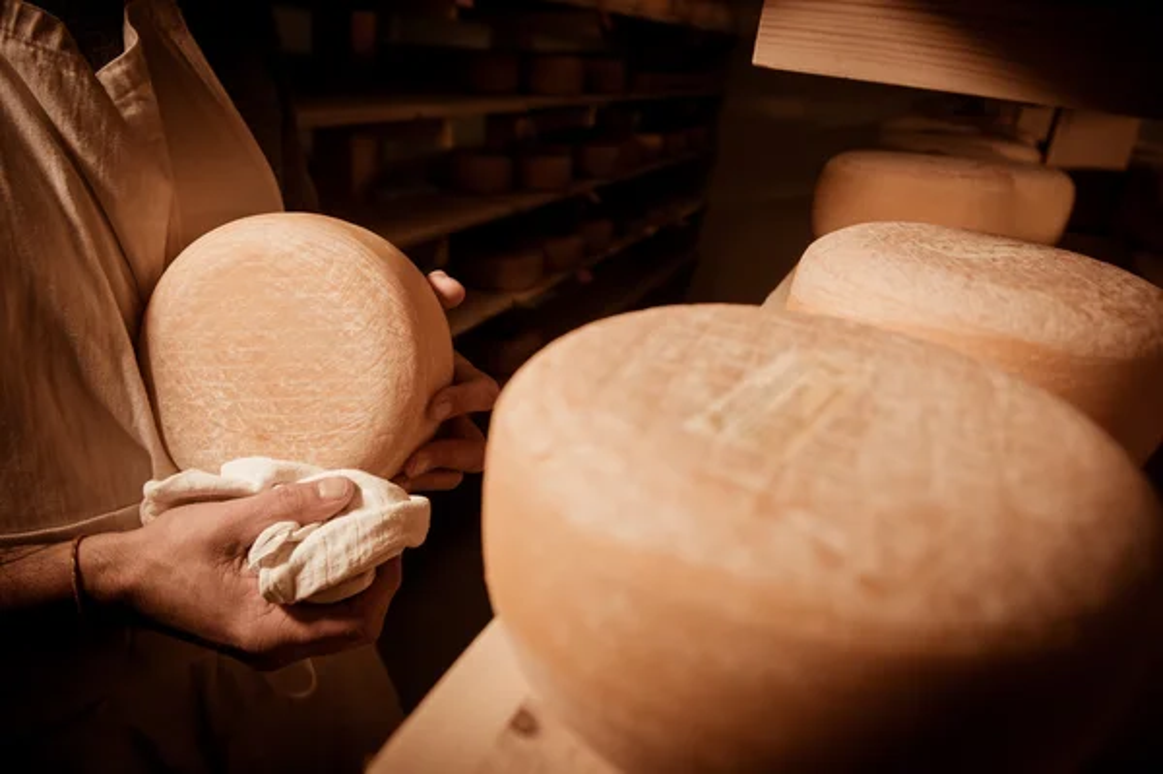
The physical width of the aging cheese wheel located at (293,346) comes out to 18.9 centimeters.
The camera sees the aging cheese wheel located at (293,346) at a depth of 56.4 centimeters.
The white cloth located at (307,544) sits 52.1 centimeters from the camera.
